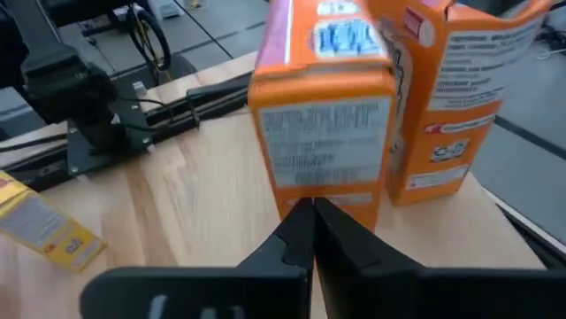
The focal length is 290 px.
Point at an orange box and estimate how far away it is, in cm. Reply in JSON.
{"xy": [321, 96], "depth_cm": 7.9}
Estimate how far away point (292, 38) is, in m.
0.092
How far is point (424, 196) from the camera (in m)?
0.181
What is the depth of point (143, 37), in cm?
119.7
